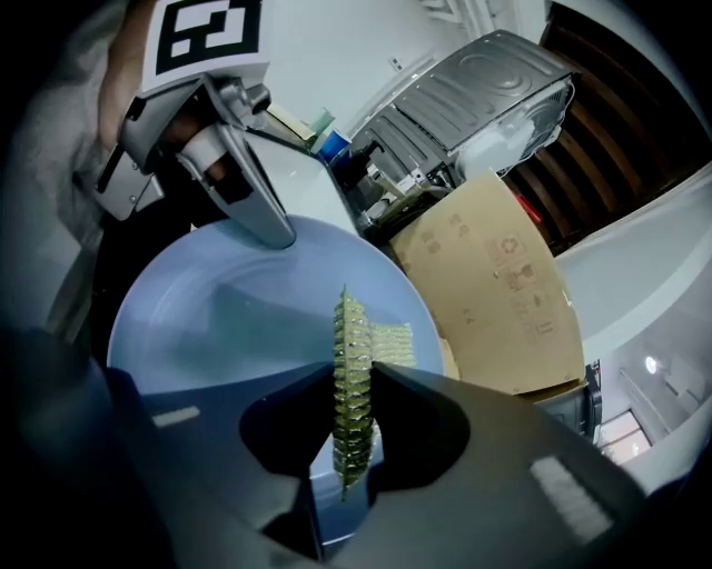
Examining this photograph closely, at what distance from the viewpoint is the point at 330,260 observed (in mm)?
158

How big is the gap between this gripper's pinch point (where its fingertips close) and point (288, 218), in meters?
0.118

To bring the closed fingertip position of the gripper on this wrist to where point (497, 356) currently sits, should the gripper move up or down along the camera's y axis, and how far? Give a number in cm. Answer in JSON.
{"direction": "down", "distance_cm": 12.1}

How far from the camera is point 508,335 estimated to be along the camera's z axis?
0.277 metres

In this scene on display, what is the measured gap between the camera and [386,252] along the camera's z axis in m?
0.407

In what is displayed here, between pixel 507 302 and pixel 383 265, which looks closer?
pixel 383 265

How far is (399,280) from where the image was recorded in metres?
0.164

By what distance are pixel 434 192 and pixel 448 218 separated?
1.445 feet

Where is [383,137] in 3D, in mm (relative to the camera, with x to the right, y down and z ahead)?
(109, -695, 678)

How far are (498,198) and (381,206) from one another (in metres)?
0.259

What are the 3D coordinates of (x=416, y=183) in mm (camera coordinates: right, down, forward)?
(121, -206, 328)

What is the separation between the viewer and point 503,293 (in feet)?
0.920

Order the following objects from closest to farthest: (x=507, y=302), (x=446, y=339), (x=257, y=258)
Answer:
(x=257, y=258) < (x=507, y=302) < (x=446, y=339)

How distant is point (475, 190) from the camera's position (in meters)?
0.291

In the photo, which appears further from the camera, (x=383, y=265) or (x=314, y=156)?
(x=314, y=156)

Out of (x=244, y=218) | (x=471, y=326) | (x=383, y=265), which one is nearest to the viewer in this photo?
(x=244, y=218)

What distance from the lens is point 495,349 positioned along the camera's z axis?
29.8 cm

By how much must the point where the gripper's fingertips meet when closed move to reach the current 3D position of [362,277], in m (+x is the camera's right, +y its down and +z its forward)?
(0.008, -0.054, 0.059)

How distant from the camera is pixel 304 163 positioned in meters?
0.401

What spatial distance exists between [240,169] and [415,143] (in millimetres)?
794

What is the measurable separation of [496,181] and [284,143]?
0.494 m

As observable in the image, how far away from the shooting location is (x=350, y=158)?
38.2 centimetres

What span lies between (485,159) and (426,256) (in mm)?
601

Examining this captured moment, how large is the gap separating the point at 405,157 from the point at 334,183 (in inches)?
17.55

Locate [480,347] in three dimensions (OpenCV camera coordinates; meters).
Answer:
(0.274, 0.158, 0.323)

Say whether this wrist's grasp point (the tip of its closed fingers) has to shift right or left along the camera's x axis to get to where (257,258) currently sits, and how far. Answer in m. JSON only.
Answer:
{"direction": "left", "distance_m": 0.079}
